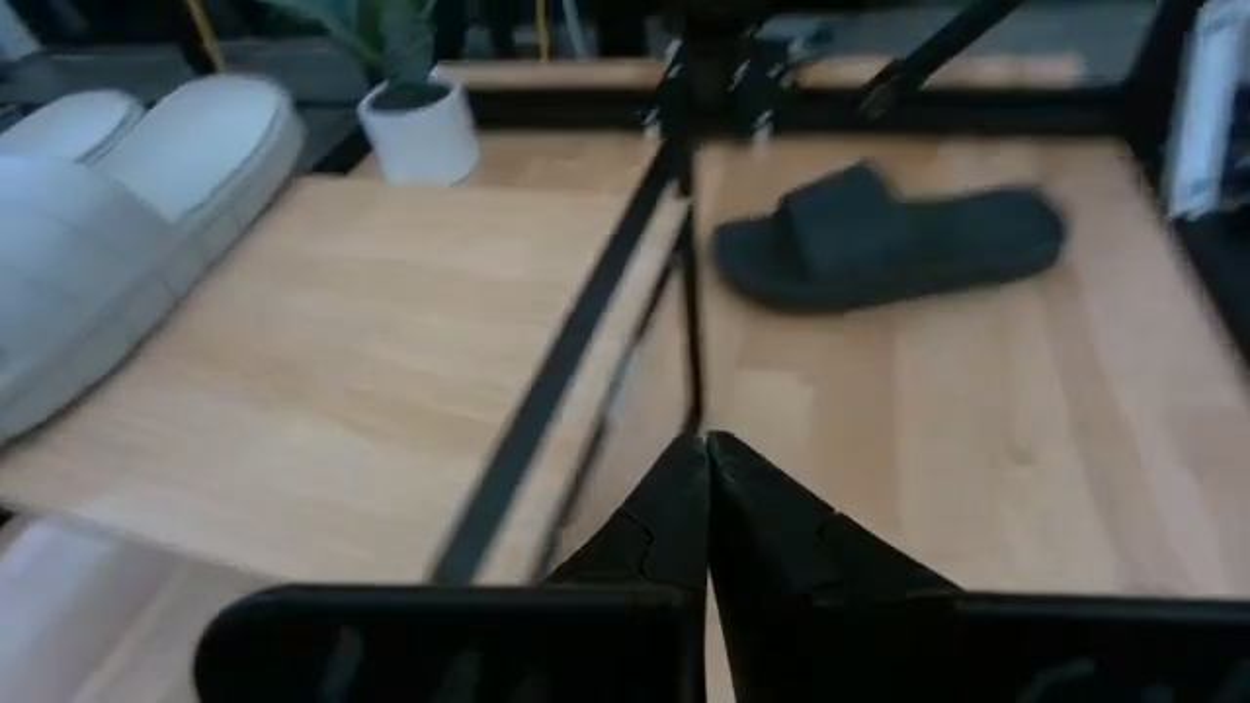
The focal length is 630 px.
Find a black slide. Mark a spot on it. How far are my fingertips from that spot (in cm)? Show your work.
Where the fingertips would meet: at (689, 468), depth: about 11.0 cm
Black slide: at (852, 247), depth: about 41.4 cm
Ahead = object depth - fingertip depth = 41.4 - 11.0 = 30.4 cm
Right of the fingertips: about 13.5 cm
Down from the fingertips: about -9.2 cm
Total distance = sqrt(ahead^2 + right^2 + down^2) = sqrt(30.4^2 + 13.5^2 + (-9.2)^2) = 34.5 cm
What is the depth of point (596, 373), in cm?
21.3
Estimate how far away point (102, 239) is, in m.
0.22
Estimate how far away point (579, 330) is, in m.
0.23
